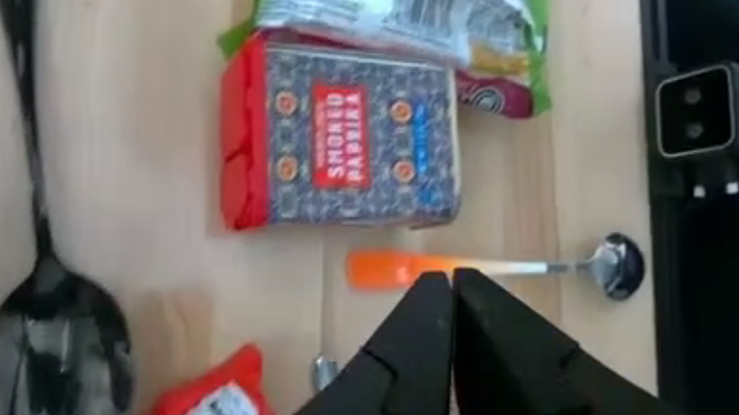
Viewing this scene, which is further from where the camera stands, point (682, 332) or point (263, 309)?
point (682, 332)

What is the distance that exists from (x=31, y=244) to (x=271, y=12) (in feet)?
0.385

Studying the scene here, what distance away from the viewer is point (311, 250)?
0.847ft

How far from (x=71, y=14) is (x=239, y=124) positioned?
81 millimetres

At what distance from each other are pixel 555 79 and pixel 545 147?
0.038 m

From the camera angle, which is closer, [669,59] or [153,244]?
[153,244]

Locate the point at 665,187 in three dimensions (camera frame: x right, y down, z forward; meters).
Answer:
(0.164, -0.011, 0.333)

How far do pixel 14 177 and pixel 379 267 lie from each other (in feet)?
0.462

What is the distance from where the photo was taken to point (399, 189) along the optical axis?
0.226m

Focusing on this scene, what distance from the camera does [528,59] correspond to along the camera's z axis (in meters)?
0.275

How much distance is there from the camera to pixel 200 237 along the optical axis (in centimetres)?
24.1

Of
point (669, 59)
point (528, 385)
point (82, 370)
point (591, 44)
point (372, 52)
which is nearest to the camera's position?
point (528, 385)

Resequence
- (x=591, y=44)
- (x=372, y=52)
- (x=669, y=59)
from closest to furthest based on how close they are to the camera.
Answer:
(x=372, y=52), (x=591, y=44), (x=669, y=59)

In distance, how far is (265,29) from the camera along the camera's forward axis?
0.220 m

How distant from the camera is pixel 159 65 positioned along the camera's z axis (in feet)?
0.791

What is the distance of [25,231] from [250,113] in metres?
0.090

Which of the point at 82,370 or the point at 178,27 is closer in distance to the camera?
the point at 82,370

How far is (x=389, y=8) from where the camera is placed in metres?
0.232

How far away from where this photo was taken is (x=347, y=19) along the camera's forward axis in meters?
0.227

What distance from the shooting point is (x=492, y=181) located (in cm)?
29.7

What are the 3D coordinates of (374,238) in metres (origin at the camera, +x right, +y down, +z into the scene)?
(0.002, 0.013, 0.269)

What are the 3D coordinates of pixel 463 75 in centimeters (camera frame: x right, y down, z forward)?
(3.9, -5.5, 25.3)

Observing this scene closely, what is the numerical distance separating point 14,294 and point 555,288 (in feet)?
0.760
